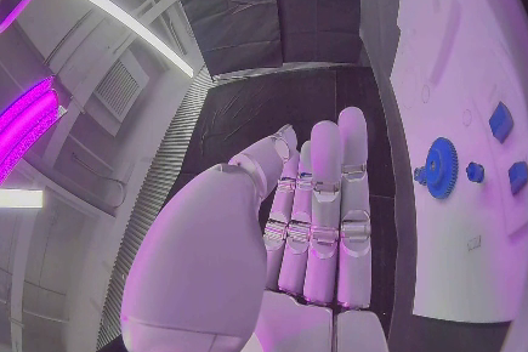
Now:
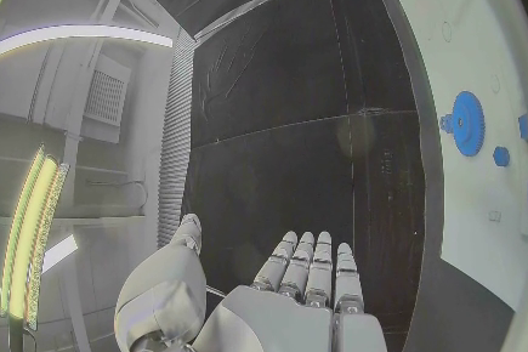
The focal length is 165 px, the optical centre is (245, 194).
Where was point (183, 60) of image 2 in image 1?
[197, 93]
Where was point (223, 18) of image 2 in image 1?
[242, 72]
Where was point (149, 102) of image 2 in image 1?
[155, 116]
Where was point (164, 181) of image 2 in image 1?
[145, 192]
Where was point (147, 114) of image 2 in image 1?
[149, 126]
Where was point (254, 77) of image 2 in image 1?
[254, 131]
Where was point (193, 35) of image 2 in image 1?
[212, 76]
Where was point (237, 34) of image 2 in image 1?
[249, 90]
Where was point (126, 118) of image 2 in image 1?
[130, 119]
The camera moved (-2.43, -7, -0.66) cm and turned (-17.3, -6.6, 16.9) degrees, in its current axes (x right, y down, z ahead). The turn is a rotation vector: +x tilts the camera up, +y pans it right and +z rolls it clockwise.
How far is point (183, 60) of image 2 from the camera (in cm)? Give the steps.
Match in image 1: (197, 93)
Lens distortion: too large to triangulate
Depth by eye ≈ 121.5 cm
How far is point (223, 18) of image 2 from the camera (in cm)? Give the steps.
Match in image 1: (242, 72)
Lens distortion: too large to triangulate
Depth by eye ≈ 98.9 cm
